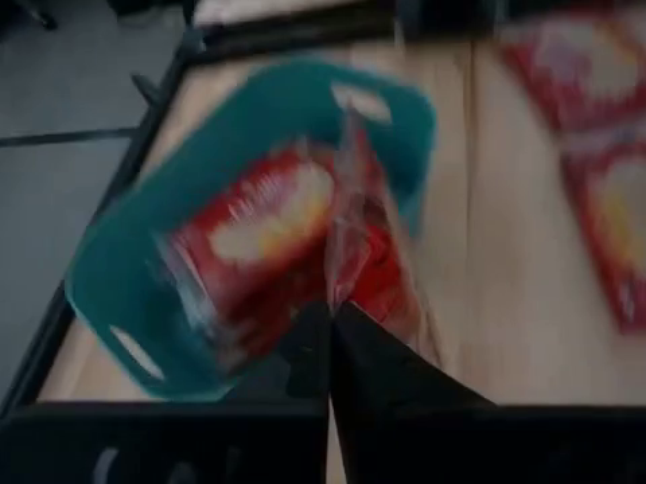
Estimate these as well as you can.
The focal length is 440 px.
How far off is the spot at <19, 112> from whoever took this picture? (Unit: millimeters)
2393 millimeters
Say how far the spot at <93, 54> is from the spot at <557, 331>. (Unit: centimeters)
287.6 centimeters
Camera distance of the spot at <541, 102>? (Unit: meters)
0.420 meters
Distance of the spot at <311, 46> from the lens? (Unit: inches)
22.0 inches
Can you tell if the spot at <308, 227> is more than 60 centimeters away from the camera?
no
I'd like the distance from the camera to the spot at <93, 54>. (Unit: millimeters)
2466 millimeters
